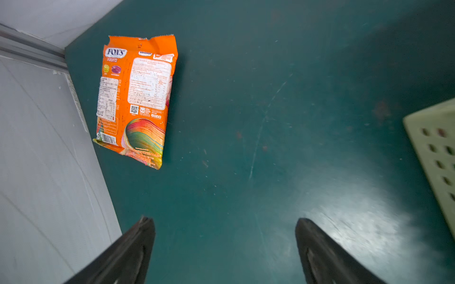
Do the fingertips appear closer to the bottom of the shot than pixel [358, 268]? No.
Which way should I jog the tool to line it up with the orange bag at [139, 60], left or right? left
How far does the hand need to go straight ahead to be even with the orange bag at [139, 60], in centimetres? Roughly 18.8 cm ahead of the tips.
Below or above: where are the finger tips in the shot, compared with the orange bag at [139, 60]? In the shot, the finger tips are below the orange bag at [139, 60].
